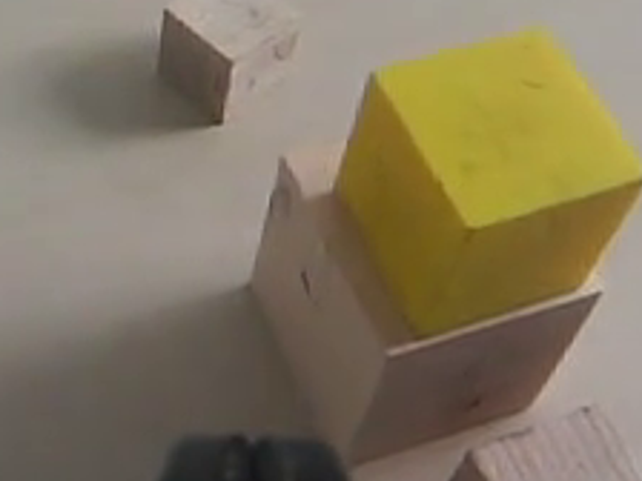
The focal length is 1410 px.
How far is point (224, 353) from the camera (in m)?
0.502
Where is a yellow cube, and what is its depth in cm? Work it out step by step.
Position in the image: (488, 176)
Edges: (364, 236), (608, 115)
Size in pixels = √((608 - 364)² + (236 - 115)²) = 272 px
Actual size ≈ 8.1 cm
Distance = focal length × actual size / size in pixels = 1410 × 8.1 / 272 = 42.0 cm
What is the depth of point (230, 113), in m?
0.566
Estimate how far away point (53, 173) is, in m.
0.542
